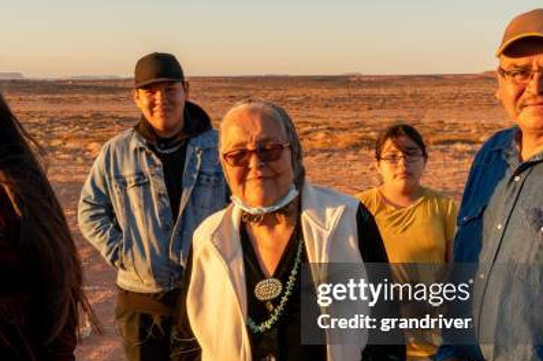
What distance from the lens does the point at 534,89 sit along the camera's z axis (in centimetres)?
240

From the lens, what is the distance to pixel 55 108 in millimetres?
65598

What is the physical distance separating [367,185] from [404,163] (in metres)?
11.8

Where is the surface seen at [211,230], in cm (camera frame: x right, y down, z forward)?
(-19, 16, 238)

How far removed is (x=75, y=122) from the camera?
42.6 m

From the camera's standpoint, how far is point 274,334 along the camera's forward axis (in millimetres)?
2260

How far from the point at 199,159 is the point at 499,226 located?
1810 millimetres

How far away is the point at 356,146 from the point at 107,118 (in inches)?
1083

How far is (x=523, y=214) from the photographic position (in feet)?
7.83

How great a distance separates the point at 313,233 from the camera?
2.27 m

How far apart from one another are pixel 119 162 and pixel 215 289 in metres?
1.79

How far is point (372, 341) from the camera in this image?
2.34m

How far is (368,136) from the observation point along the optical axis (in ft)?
91.1

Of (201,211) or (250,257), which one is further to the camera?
(201,211)

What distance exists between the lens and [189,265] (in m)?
2.42

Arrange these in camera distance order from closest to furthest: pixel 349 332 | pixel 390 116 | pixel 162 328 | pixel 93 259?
pixel 349 332, pixel 162 328, pixel 93 259, pixel 390 116

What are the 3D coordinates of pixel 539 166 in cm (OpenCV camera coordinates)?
(83, -4, 243)

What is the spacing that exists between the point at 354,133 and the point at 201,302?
28.5 metres

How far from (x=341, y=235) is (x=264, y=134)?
38 cm

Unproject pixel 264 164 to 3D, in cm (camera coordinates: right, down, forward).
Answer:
(-2, -5, 232)

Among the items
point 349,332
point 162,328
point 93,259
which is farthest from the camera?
point 93,259

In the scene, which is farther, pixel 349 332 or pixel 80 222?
pixel 80 222

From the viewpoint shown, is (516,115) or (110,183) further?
(110,183)
